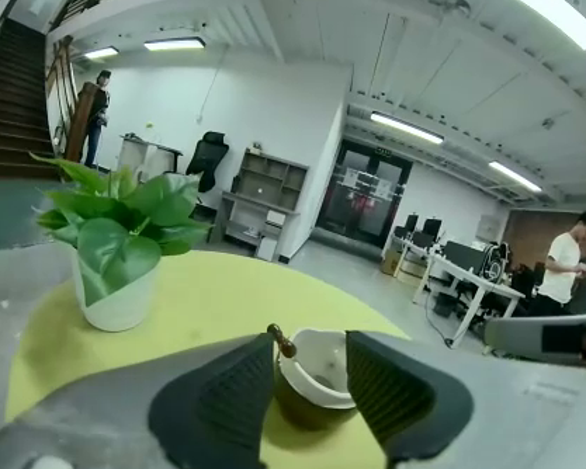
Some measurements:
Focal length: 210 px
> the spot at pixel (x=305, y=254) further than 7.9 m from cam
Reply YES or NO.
NO
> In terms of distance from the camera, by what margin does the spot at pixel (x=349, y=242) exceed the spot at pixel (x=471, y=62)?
That's about 2.98 m.
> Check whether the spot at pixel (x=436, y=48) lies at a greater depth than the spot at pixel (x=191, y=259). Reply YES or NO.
YES
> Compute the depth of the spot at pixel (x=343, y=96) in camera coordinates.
Looks like 2.44 m.
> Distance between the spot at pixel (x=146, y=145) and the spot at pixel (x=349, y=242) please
Around 4.00 m, point to point.
